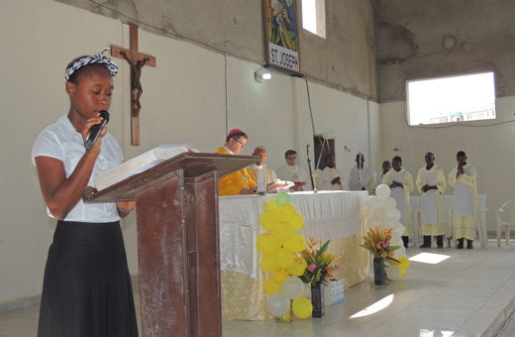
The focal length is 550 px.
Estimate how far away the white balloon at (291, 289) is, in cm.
431.6
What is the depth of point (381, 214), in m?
6.133
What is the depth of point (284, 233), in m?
4.238
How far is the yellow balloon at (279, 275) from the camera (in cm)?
437.5
